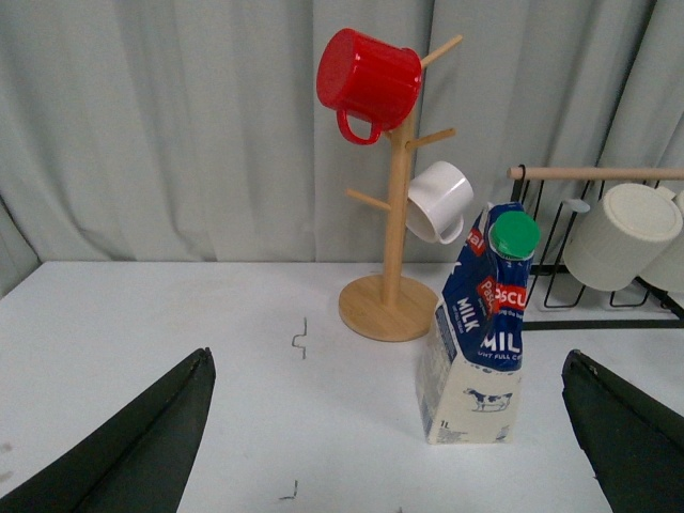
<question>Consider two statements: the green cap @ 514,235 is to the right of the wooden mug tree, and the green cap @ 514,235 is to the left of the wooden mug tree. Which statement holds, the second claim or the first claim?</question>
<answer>the first claim</answer>
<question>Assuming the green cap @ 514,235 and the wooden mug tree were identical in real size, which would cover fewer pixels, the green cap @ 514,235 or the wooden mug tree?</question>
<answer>the wooden mug tree</answer>
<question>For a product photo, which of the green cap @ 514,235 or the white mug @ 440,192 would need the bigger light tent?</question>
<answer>the white mug</answer>
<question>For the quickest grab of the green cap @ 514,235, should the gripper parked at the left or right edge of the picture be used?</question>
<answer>right</answer>
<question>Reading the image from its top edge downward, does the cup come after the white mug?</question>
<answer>no</answer>
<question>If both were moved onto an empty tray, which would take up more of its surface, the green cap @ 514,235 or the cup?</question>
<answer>the cup</answer>
